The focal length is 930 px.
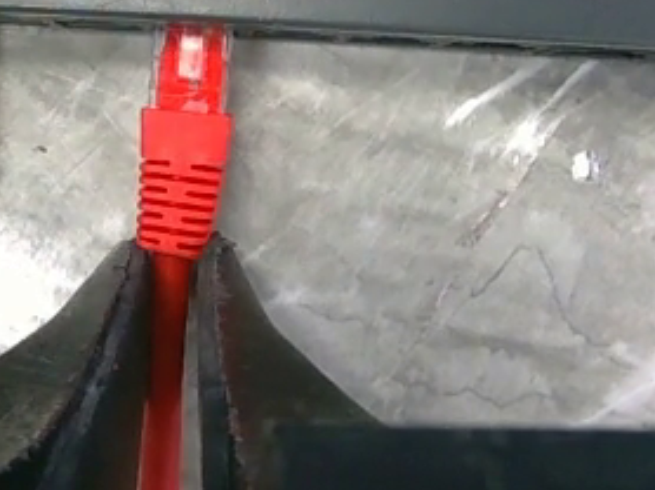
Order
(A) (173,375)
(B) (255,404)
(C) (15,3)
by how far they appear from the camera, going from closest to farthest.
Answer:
(B) (255,404), (C) (15,3), (A) (173,375)

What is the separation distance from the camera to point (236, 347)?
0.323 feet

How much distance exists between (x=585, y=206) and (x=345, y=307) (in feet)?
0.14

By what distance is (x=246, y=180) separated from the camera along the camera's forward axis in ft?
0.50

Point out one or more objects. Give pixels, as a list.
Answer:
- red cable (184, 156)

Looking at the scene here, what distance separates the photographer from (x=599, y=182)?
0.514 feet

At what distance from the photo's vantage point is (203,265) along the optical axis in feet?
0.43

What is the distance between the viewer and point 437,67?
0.499ft

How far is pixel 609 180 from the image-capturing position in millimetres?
157

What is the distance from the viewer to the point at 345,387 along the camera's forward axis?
157 millimetres

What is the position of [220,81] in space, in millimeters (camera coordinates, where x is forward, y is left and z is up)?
(137, 16, 24)

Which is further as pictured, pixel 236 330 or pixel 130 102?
pixel 130 102

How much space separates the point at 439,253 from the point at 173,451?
5.3cm

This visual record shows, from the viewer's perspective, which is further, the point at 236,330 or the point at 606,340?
the point at 606,340

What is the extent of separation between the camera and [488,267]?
157mm

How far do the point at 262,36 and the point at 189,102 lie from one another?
20 millimetres

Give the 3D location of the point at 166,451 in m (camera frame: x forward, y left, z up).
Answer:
(0.149, 0.026, -0.033)

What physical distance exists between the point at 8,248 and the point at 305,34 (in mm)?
60
